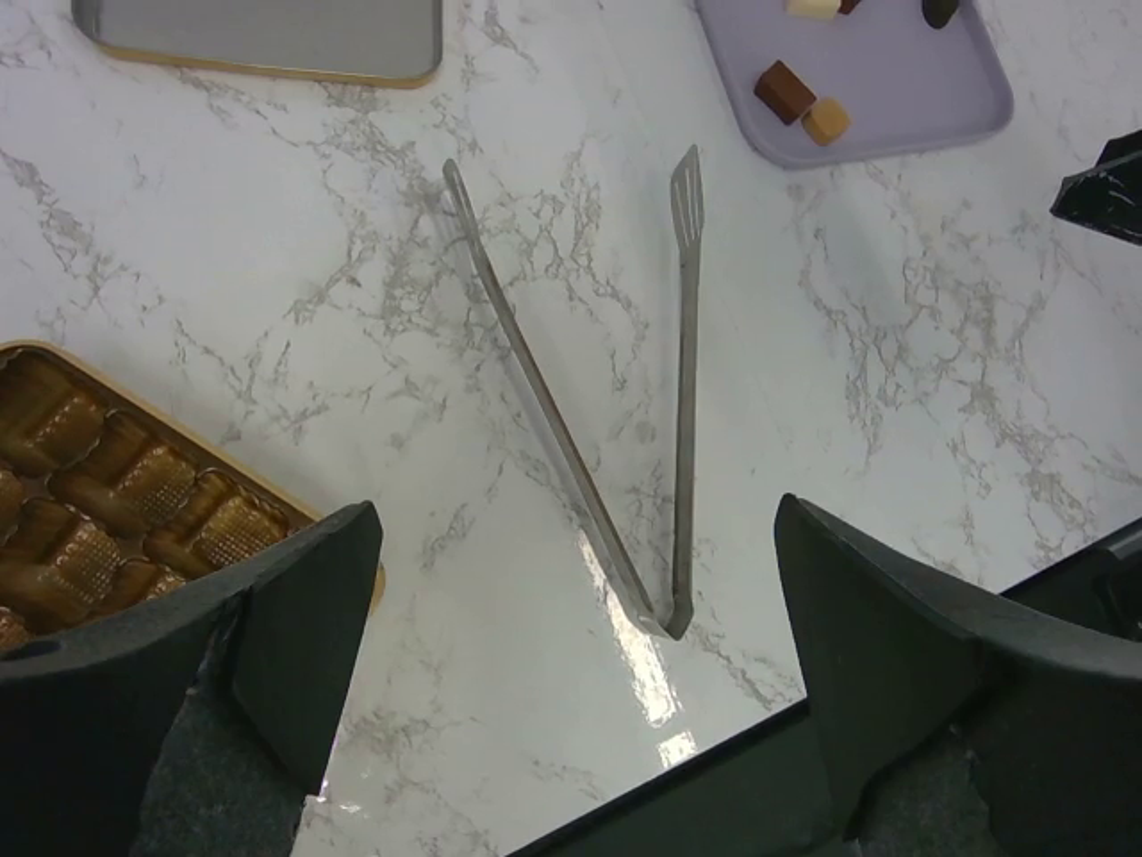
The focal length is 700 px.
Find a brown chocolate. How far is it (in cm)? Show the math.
Pixel: (787, 97)
Opposite edges: (765, 73), (805, 114)
Apparent size = √((805 − 765)² + (114 − 73)²) = 57 px
Physical size ≈ 3.6 cm
Depth = focal length × physical size ÷ apparent size = 700 × 3.6 ÷ 57 = 44.2 cm
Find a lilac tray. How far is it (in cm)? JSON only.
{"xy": [921, 88], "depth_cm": 48.9}
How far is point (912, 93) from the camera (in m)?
0.487
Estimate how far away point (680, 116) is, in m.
0.438
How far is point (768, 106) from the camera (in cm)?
45.4
